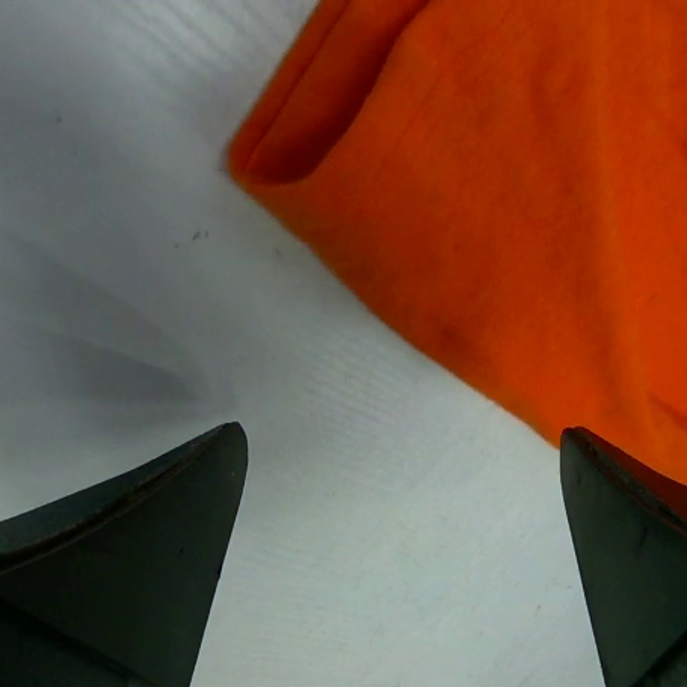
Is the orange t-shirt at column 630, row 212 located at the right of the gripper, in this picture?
yes
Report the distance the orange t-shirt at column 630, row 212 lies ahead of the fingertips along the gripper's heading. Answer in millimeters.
74 mm or so.
